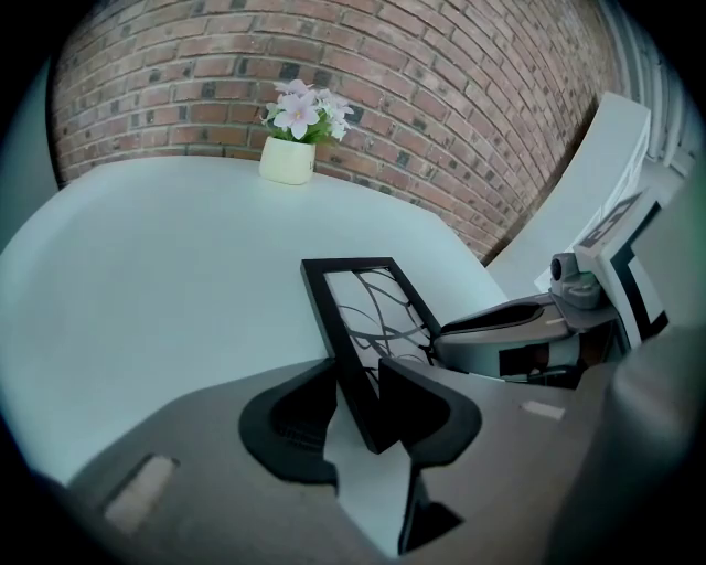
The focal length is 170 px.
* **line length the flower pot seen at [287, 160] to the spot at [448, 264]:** 34.7 cm
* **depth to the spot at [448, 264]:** 28.5 cm
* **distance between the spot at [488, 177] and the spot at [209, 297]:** 80.8 cm
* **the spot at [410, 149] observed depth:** 38.5 cm
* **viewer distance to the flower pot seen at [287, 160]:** 24.5 cm
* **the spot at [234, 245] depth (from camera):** 14.2 cm
